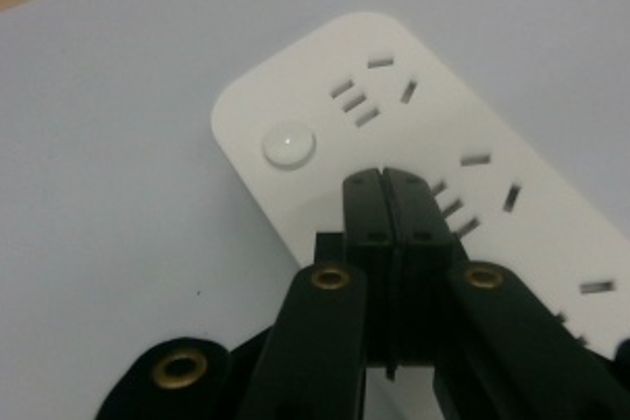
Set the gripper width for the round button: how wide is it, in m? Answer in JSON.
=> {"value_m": 0.015}
